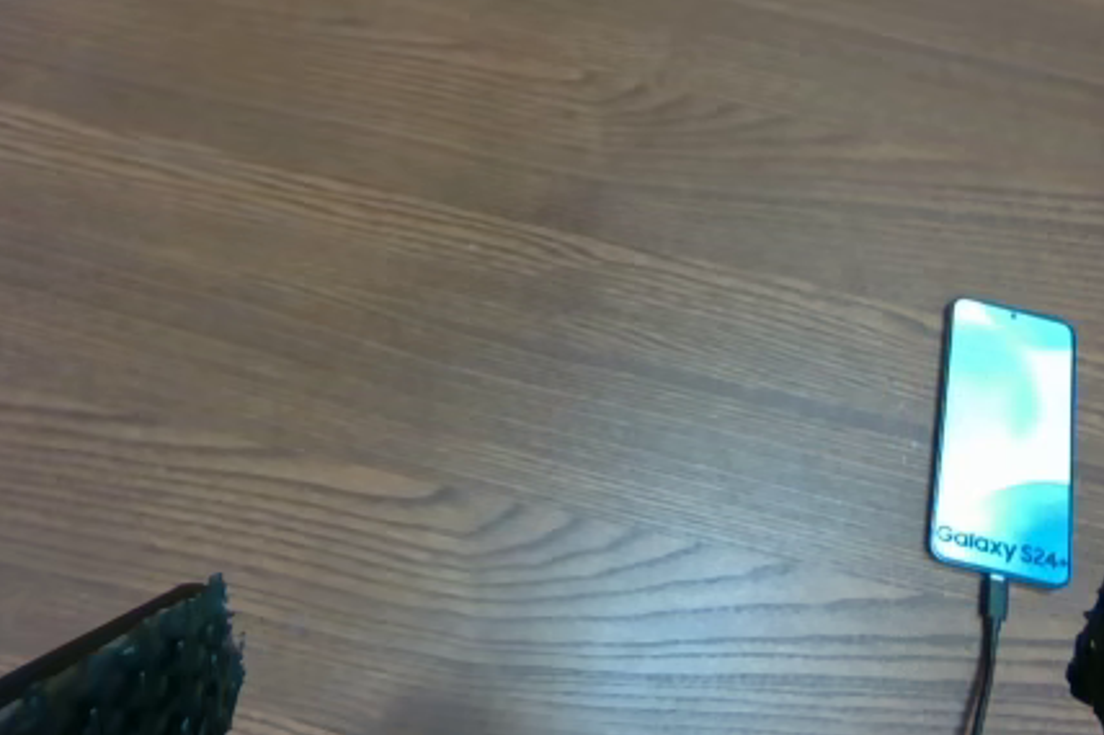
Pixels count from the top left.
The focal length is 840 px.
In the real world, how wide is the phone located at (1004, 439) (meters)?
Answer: Around 0.077 meters across.
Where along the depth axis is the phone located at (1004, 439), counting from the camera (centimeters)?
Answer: About 46.3 centimeters.
